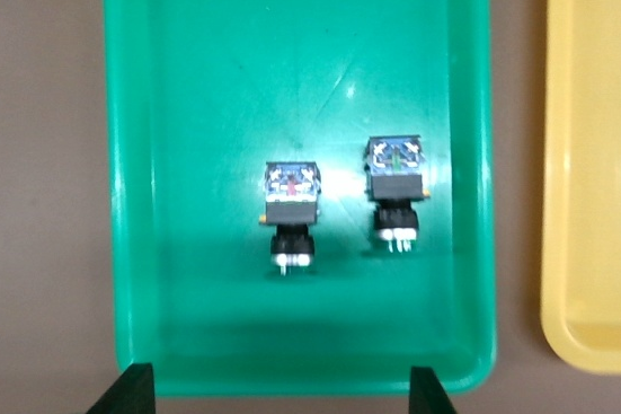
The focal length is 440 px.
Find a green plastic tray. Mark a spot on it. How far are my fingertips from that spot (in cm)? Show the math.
Where the fingertips would meet: at (286, 377), depth ≈ 16.4 cm
Green plastic tray: at (253, 55), depth ≈ 30.8 cm
Ahead = object depth - fingertip depth = 30.8 - 16.4 = 14.4 cm
Right of the fingertips ≈ -3.3 cm
Down from the fingertips ≈ -17.5 cm
Distance = √(ahead² + right² + down²) = √(14.4² + (-3.3)² + (-17.5)²) = 22.9 cm
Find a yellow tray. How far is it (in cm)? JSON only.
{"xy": [609, 143], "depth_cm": 29.7}
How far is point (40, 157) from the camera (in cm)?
31.8
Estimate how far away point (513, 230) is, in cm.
30.2
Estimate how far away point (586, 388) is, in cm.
30.2
